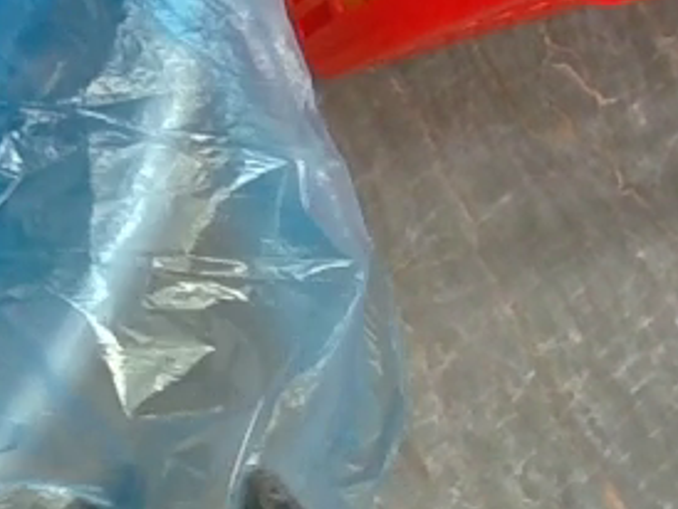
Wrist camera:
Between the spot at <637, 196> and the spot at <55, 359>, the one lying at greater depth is the spot at <637, 196>.
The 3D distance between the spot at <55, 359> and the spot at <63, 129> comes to 4 cm.
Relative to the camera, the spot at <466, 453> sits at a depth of 49 cm.
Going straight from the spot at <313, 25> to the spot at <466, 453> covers 22 cm.
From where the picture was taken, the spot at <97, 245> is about 15 cm away.
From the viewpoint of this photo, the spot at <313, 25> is 44 cm away.
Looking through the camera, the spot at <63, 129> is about 15 cm away.
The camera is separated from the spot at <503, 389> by 50 cm.
